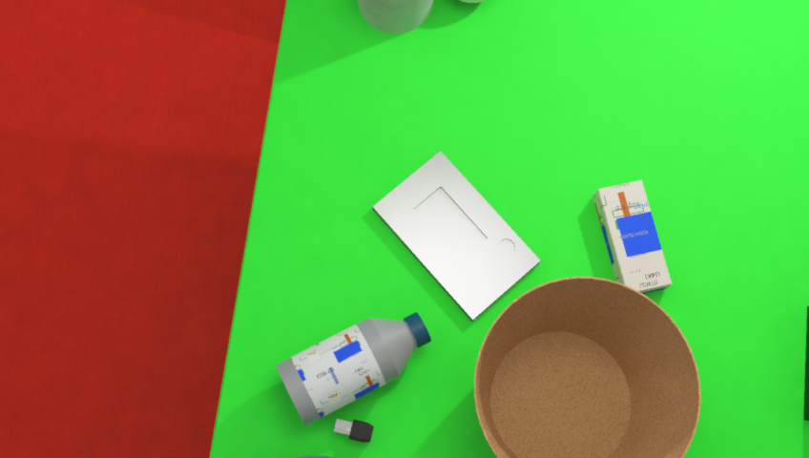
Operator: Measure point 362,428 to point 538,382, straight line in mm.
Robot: 169mm
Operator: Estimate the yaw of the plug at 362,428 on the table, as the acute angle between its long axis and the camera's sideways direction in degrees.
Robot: 13 deg
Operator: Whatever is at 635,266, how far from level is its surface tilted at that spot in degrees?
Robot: 0 deg
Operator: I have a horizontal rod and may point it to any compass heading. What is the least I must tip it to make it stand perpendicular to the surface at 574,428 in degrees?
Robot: 90 deg
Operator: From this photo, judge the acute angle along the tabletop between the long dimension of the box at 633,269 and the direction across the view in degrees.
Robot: 77 deg
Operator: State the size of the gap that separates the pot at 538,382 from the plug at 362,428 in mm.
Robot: 102mm
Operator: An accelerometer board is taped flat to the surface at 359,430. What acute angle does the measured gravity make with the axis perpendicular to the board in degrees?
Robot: 0 deg
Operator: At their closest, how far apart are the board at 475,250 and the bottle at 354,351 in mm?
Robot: 40mm
